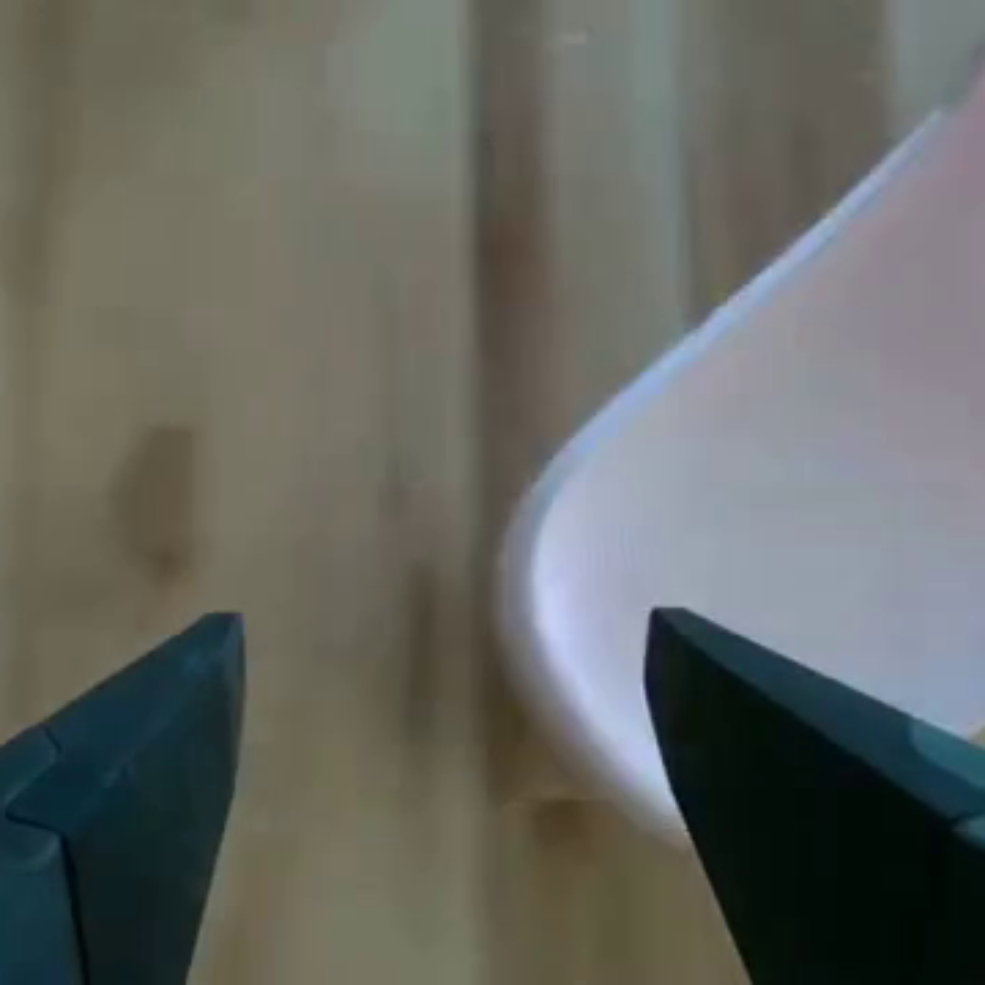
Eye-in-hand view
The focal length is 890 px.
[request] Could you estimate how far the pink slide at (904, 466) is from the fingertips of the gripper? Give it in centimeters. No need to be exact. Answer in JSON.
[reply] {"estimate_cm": 11}
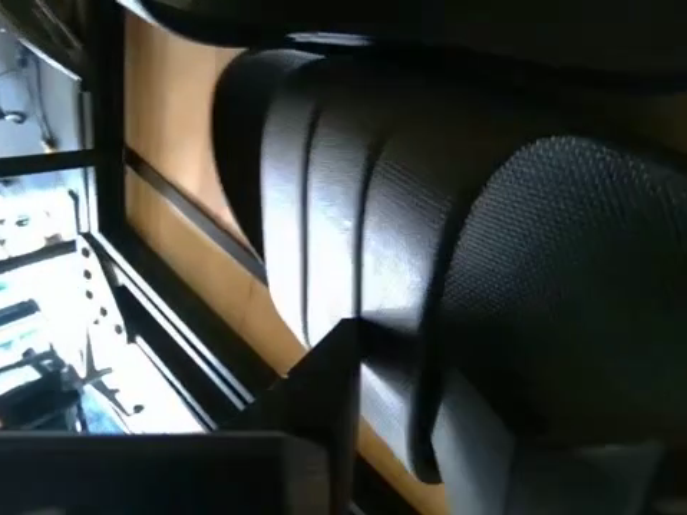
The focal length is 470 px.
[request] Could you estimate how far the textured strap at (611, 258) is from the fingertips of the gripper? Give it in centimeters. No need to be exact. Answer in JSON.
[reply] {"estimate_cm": 5}
